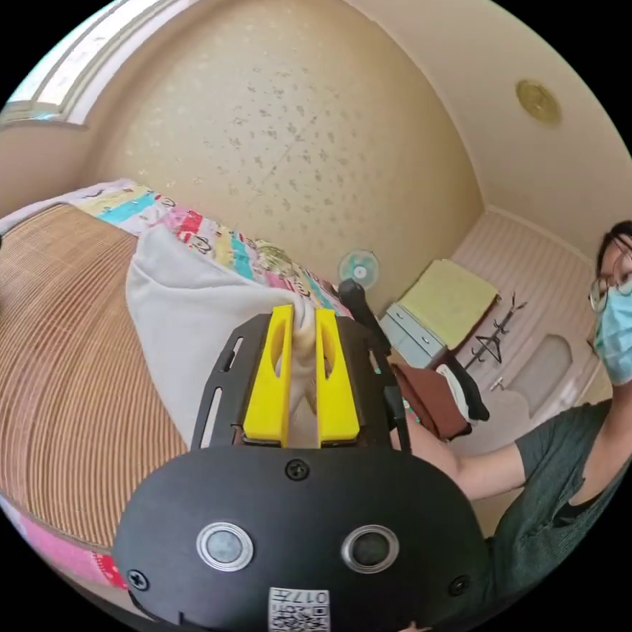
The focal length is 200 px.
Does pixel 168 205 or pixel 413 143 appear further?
pixel 413 143

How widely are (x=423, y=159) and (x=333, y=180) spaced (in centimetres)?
113.7

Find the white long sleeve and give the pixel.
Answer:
[175,312]

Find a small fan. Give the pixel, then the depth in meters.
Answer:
(359, 269), 1.841 meters

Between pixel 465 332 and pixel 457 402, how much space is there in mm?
1665

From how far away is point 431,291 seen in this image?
8.178ft

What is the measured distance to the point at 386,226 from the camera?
78.68 inches

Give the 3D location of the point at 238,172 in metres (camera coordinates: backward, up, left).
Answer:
(-1.250, 1.092, 0.584)

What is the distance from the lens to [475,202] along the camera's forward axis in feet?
7.313

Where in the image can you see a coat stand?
(495, 338)

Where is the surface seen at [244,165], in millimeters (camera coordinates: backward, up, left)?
(-1232, 1149, 533)

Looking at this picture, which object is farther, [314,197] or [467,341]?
[467,341]

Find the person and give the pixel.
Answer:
(577, 456)

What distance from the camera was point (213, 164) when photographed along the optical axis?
44.79 inches

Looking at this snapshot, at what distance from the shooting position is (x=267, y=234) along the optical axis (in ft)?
5.349

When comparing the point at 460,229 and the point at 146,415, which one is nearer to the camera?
the point at 146,415

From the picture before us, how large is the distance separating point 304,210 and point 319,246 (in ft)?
1.248

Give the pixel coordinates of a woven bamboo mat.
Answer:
(45, 348)

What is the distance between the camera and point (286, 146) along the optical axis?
49.17 inches

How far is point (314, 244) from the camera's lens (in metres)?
1.848

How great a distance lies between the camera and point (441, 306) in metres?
2.352

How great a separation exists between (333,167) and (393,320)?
6.495ft
